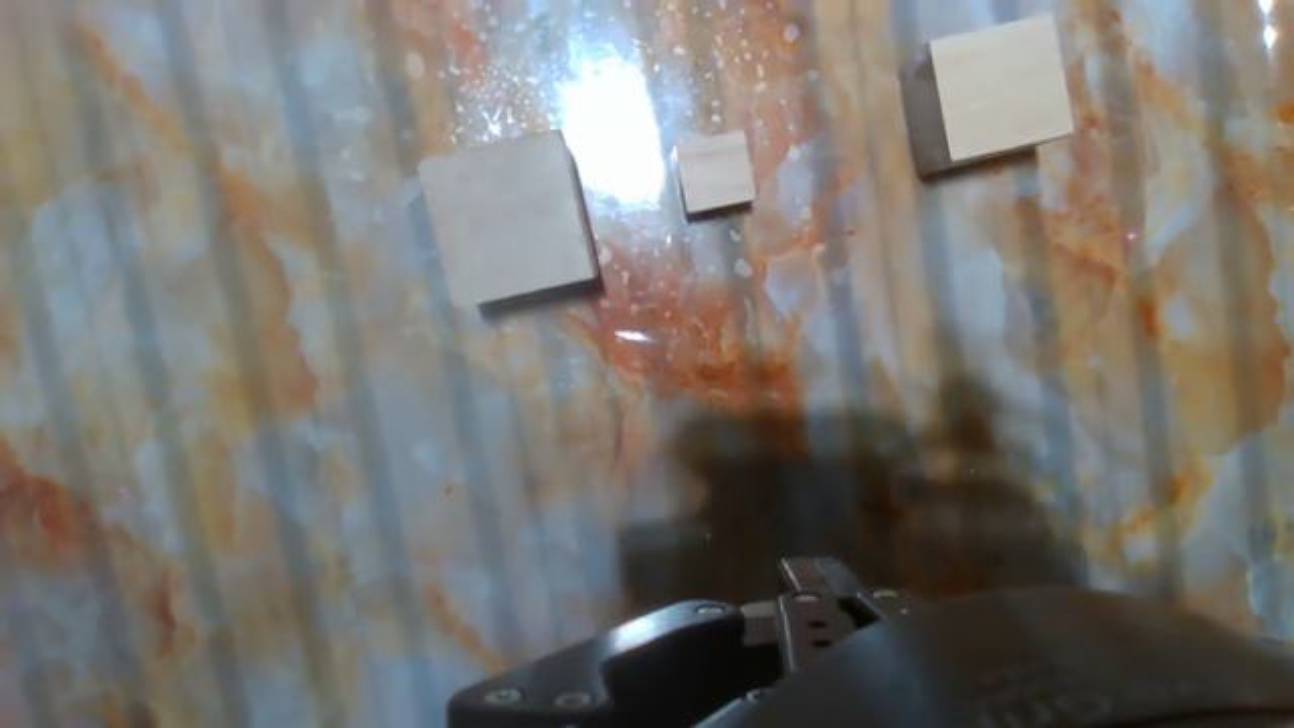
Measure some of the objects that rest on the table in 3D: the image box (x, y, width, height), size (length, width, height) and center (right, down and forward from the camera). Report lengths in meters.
white square block: [904, 14, 170, 160]; [0.055, 0.049, 0.049]; [0.139, -0.111, 0.387] m

